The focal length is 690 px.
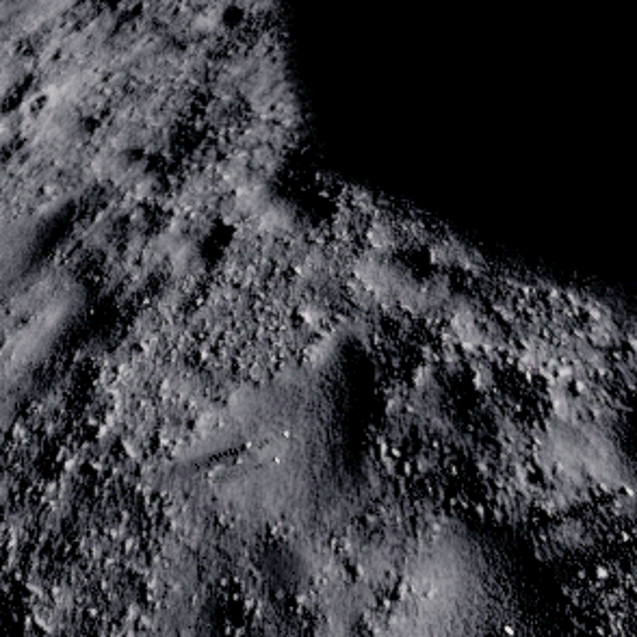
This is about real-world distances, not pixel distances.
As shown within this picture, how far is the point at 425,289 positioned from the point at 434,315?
0.30 m

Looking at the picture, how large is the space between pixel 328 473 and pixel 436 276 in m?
1.88

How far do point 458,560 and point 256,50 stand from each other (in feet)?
25.3

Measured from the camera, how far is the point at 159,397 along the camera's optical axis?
5.51 metres

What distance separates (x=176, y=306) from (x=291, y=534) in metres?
2.40

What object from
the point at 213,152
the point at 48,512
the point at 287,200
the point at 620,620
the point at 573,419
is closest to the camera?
the point at 620,620

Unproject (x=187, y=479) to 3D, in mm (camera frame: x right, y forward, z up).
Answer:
(-867, 4983, -1032)

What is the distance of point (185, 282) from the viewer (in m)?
6.36

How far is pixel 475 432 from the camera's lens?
471 cm

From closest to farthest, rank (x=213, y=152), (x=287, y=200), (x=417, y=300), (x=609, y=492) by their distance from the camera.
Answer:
(x=609, y=492) → (x=417, y=300) → (x=287, y=200) → (x=213, y=152)

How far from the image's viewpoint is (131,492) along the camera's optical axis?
505 centimetres

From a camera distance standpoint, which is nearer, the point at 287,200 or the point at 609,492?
the point at 609,492

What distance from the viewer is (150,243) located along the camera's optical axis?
6889 mm

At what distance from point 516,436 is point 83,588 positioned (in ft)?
9.39

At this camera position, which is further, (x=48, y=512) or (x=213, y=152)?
(x=213, y=152)

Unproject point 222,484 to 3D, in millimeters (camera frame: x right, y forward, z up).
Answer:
(-624, 4889, -1043)

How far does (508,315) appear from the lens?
5295 millimetres

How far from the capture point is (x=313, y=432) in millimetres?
4996

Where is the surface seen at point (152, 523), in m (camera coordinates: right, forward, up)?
(-1.06, 4.87, -1.27)

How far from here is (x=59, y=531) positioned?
5027 mm

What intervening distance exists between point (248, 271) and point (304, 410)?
165cm

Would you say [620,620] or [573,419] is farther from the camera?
[573,419]

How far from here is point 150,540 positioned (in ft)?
15.7
